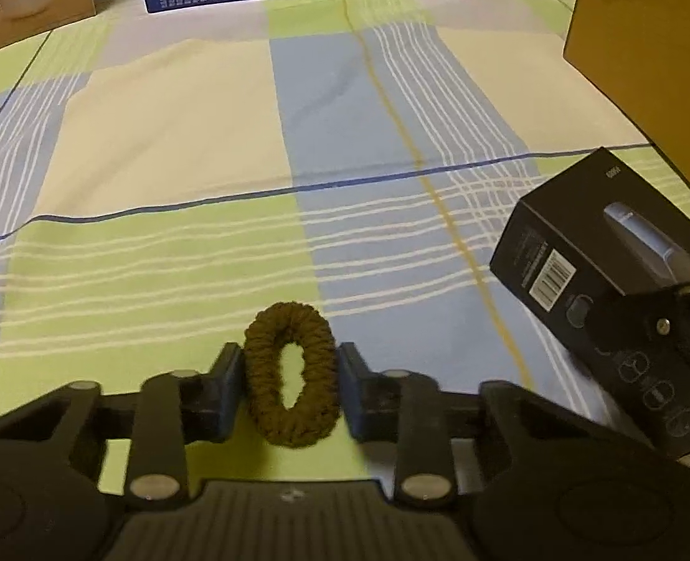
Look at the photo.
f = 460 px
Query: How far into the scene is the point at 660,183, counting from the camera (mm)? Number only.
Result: 261
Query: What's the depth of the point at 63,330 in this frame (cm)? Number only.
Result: 17.1
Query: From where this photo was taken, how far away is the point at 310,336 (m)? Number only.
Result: 0.164
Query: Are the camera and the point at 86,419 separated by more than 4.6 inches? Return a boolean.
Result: False
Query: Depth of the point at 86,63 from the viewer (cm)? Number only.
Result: 29.8
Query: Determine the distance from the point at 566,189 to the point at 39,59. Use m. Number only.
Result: 0.407
